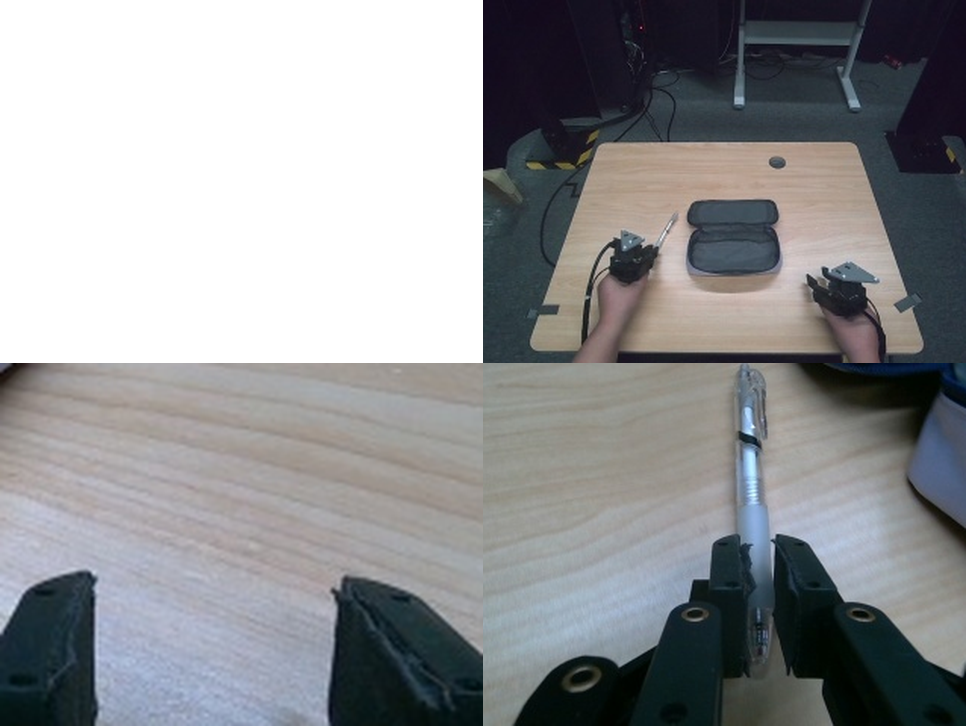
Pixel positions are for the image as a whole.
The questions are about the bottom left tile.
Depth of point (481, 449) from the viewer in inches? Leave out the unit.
6
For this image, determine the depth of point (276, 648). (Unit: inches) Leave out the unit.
5
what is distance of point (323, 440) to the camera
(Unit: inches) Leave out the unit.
6
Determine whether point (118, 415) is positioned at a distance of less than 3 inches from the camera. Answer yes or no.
no
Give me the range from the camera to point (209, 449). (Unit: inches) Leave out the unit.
6
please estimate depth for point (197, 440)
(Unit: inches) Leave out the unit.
6
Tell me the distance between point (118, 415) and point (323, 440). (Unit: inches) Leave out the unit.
2
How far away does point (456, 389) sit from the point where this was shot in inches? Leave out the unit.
7
